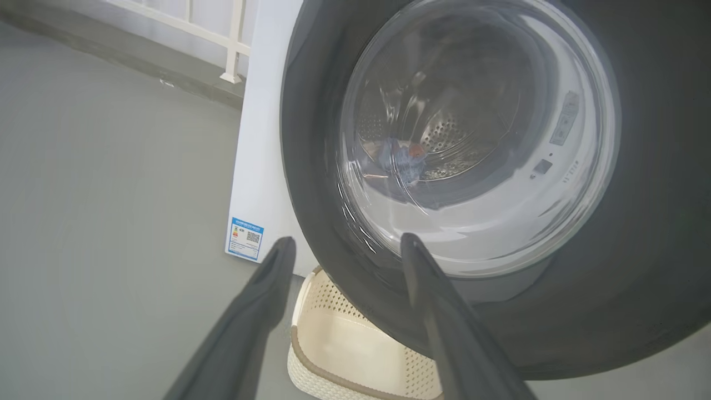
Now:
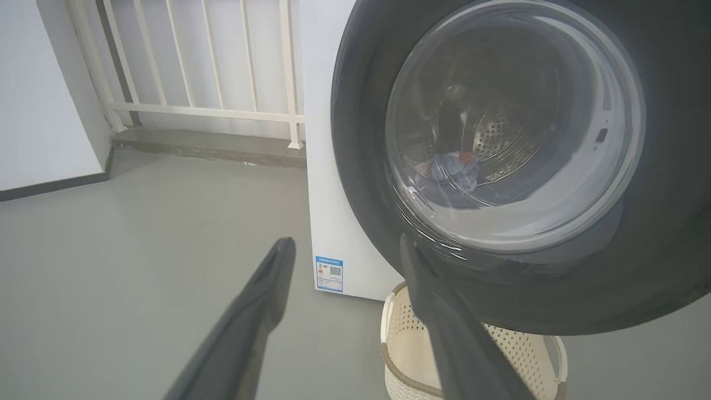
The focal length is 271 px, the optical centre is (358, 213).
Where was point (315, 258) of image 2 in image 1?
[232, 219]
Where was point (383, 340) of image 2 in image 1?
[294, 322]
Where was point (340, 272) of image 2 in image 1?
[258, 239]
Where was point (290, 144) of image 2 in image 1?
[223, 74]
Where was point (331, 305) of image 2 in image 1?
[241, 272]
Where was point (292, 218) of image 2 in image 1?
[211, 164]
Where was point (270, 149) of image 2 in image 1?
[197, 73]
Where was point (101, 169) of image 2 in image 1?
out of view
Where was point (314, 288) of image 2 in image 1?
[224, 251]
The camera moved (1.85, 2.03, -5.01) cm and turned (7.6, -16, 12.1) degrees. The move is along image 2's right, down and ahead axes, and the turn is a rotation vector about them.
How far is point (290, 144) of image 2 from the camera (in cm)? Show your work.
Same point in image 1: (223, 74)
Lens distortion: small
Corrected for the turn = (223, 74) rotated by (-7.6, 16, -12.1) degrees = (293, 147)
Shift in x = 293 - 290 = 3 px, too small to triangulate
Depth ~ 147.5 cm
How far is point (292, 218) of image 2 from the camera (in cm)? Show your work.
Same point in image 1: (211, 164)
Lens distortion: small
Corrected for the turn = (211, 164) rotated by (-7.6, 16, -12.1) degrees = (296, 224)
Shift in y = 224 - 218 = 6 px, too small to triangulate
Depth ~ 104.7 cm
